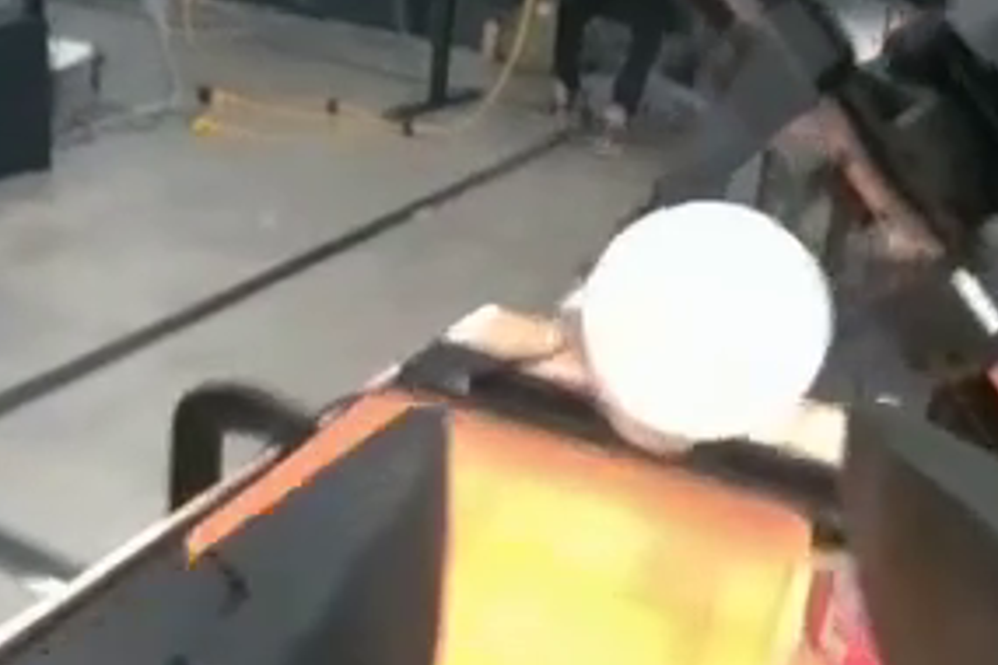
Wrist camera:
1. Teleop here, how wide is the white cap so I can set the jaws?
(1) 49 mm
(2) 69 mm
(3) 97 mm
1
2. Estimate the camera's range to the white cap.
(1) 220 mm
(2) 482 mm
1
